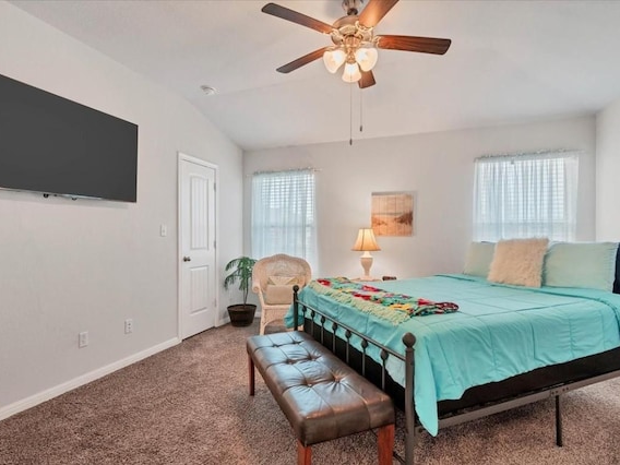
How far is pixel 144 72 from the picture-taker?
321 cm

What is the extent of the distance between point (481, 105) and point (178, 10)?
121 inches

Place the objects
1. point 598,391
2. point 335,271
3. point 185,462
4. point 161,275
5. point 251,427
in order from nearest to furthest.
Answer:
1. point 185,462
2. point 251,427
3. point 598,391
4. point 161,275
5. point 335,271

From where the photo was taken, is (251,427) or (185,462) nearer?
(185,462)

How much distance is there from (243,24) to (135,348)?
3003 mm

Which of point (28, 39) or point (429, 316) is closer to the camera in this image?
point (429, 316)

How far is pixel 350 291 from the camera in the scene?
240 centimetres

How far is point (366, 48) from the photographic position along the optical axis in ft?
6.69

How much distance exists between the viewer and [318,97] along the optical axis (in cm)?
375

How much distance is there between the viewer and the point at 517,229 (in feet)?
12.6

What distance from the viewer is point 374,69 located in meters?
3.30

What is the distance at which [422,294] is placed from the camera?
250 centimetres

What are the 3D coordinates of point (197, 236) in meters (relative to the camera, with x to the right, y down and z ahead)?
(-1.38, 0.05, 4.06)

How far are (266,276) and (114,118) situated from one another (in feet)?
7.73

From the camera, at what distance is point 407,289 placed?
2.70 metres

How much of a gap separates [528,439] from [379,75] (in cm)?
317

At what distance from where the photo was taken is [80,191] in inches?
104

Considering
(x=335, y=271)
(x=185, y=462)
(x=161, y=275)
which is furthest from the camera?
(x=335, y=271)

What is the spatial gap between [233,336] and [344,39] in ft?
10.8

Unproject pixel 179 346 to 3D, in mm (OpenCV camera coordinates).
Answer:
(-1412, 1234, 3605)

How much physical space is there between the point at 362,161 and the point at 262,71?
1.84 metres

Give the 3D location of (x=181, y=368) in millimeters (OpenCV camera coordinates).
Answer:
(-1162, 1231, 3017)

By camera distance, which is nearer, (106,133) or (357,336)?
(357,336)
